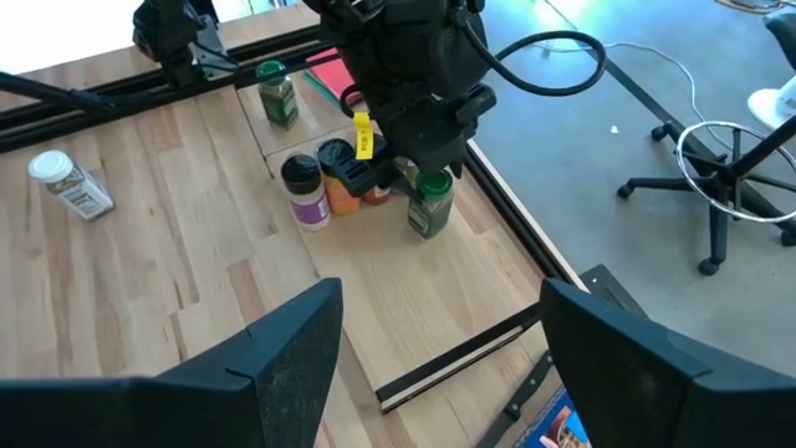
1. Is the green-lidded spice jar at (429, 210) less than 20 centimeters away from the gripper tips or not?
no
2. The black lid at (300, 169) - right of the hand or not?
no
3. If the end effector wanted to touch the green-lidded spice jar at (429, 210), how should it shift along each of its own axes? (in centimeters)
right 1.7 centimeters, then down 9.9 centimeters, then forward 36.5 centimeters
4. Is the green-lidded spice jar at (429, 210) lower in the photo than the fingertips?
no
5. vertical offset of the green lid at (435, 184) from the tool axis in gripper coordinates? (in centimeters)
down 6.4 centimeters
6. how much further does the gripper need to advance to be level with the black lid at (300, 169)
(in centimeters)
36.5 centimeters
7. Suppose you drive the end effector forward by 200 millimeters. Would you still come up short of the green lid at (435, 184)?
yes
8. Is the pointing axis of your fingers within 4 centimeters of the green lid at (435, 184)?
no
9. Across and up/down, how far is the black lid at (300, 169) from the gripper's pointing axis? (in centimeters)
left 13.4 centimeters, then down 4.9 centimeters
